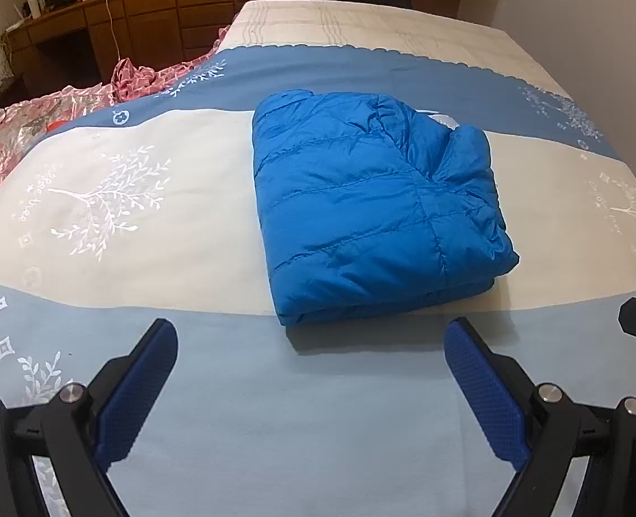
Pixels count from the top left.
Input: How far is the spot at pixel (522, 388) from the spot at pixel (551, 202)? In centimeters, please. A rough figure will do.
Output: My estimate is 50 centimeters.
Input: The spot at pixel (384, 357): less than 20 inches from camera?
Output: Yes.
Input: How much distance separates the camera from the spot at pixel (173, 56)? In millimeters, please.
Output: It's about 1836 millimeters away.
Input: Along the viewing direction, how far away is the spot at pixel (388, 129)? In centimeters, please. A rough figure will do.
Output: Close to 40 centimeters.
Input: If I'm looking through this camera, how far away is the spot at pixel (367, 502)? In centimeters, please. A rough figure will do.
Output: It's 24 centimeters away.
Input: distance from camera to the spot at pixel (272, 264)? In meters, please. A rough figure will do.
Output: About 0.33 meters.
